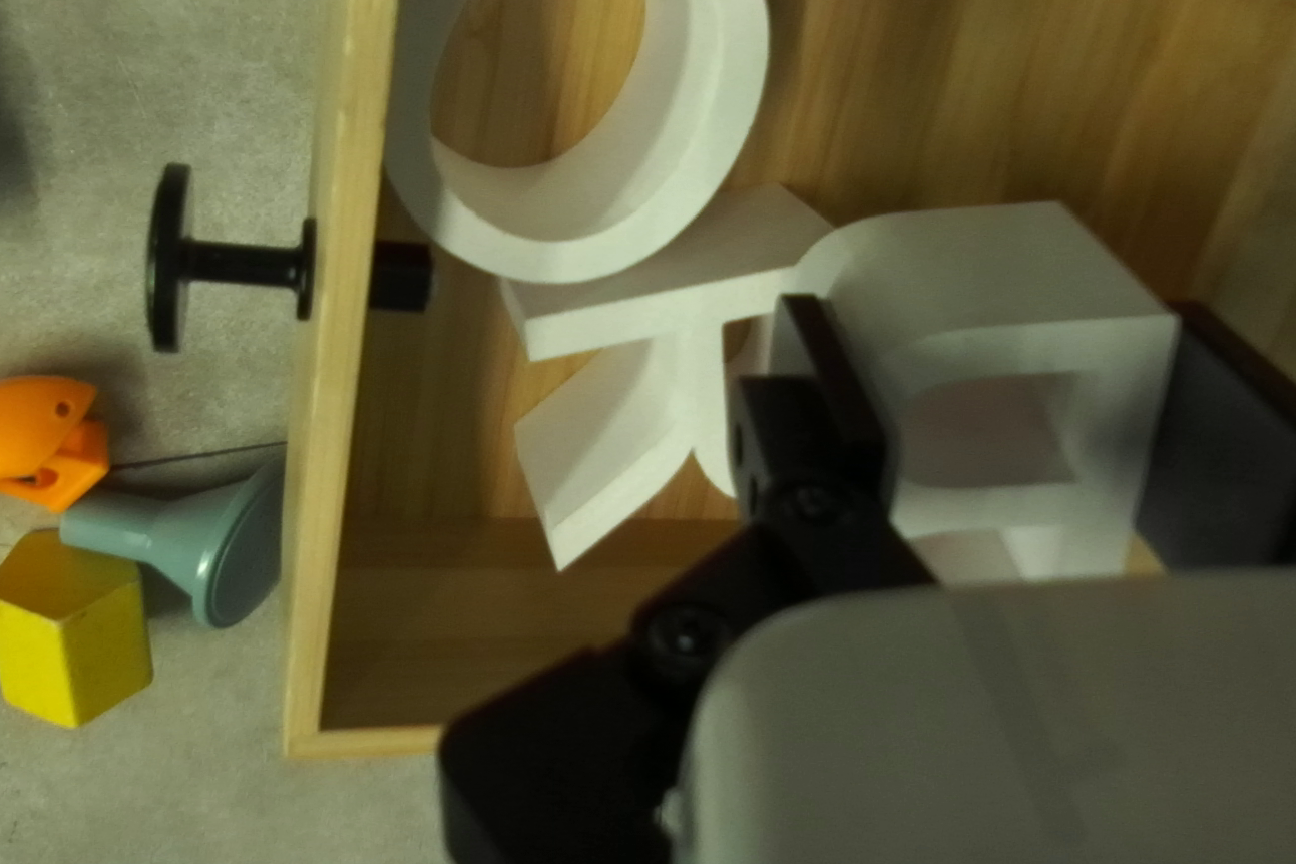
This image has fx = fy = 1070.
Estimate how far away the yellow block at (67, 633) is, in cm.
29.5
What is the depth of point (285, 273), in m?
0.174
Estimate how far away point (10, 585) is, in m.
0.293
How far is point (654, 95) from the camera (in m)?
0.191
